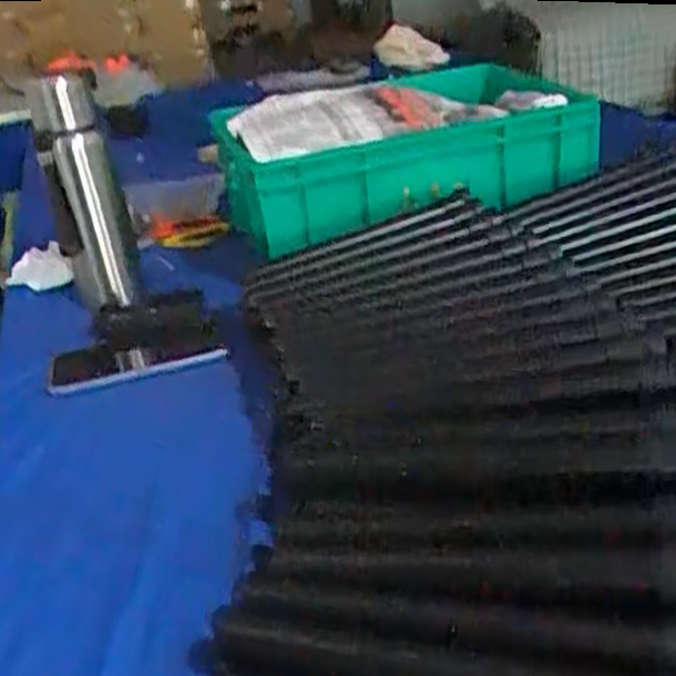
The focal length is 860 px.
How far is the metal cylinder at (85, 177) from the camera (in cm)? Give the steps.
Edges: (55, 73), (112, 307)
Actual size: about 24.8 cm
Size in the image = sqrt((112 - 55)^2 + (307 - 73)^2) = 241 px
Depth = focal length * actual size / size in the image = 860 * 24.8 / 241 = 88.5 cm
